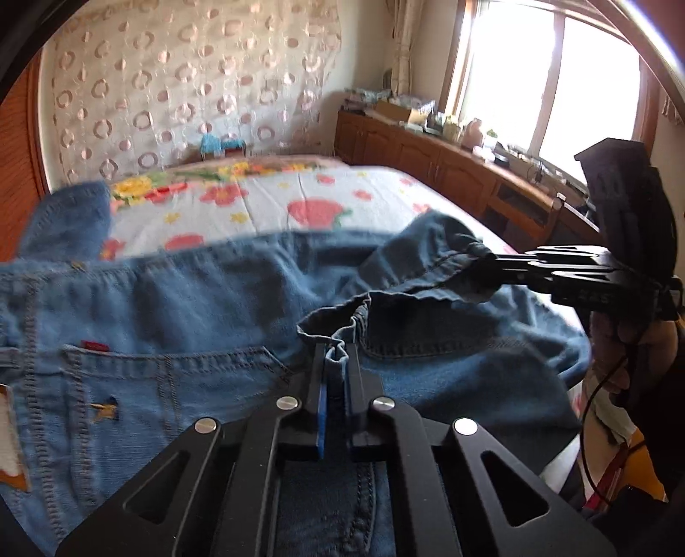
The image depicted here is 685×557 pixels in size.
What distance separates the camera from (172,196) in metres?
0.318

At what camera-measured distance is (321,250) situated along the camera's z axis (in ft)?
0.750

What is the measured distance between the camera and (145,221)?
26.7 centimetres

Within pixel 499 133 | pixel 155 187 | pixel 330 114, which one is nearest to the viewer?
pixel 155 187

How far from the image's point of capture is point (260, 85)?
4.811ft

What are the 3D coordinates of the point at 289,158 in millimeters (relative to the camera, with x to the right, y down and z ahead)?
(-271, -740, 1389)

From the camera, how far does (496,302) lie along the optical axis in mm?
208

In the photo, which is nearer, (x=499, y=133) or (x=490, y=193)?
(x=490, y=193)

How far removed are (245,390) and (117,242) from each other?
0.252 metres

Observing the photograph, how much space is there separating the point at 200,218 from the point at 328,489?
30.6 cm

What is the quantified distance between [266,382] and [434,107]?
82.99 inches

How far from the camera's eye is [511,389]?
0.466 feet

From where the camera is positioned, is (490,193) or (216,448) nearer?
(216,448)

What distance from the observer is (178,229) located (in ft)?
0.868

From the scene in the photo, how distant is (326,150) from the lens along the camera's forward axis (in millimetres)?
2065

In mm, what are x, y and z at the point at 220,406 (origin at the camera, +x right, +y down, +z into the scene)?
(-65, 67, 127)

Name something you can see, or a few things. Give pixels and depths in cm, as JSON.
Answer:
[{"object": "flowered sheet", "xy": [265, 210], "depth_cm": 32.1}, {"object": "wooden cabinet", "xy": [449, 167], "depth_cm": 131.6}]

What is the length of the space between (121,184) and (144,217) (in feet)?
3.693
